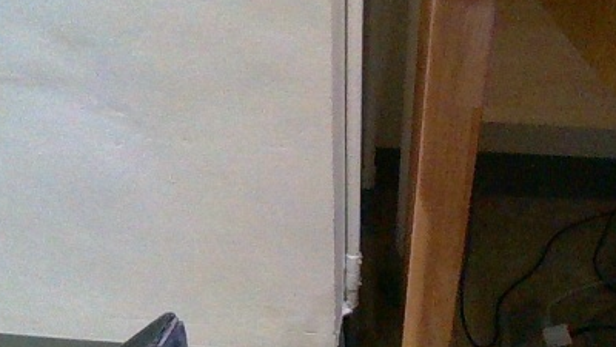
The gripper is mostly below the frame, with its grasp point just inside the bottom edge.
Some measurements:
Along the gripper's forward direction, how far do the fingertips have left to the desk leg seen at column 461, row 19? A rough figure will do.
approx. 0.29 m

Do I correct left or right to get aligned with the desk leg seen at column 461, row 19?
right

